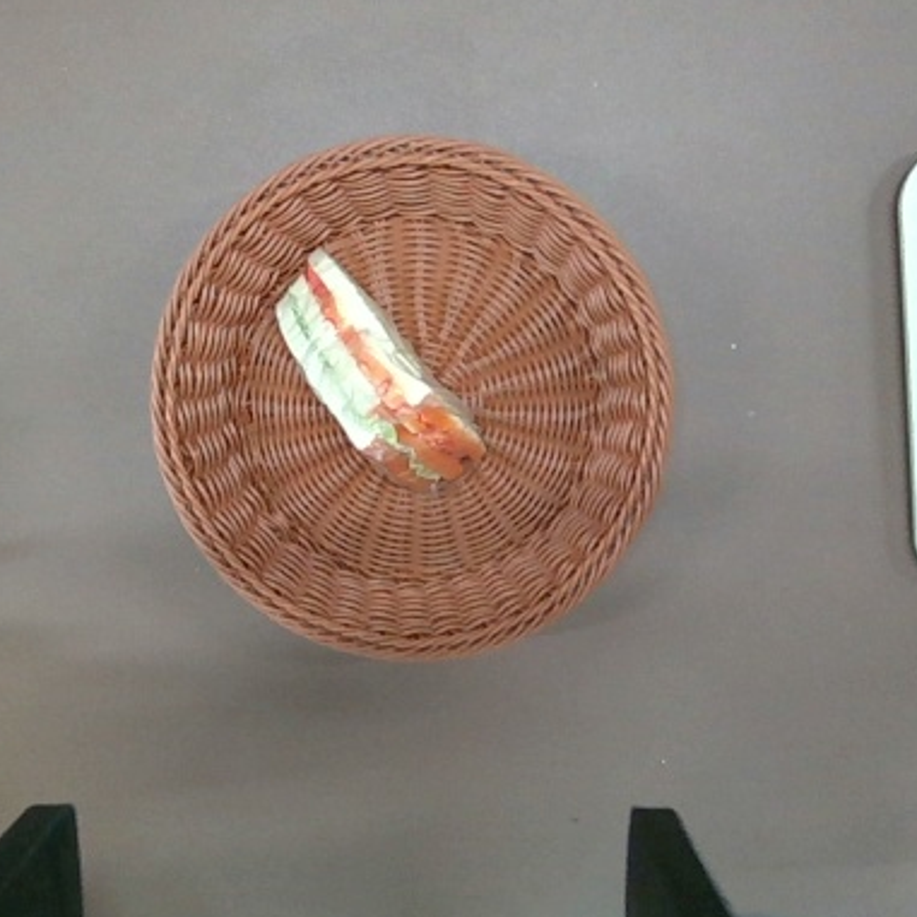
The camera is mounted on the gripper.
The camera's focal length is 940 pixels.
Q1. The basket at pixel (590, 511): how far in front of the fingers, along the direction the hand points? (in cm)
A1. 39.5

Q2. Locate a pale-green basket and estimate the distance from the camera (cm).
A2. not in the image

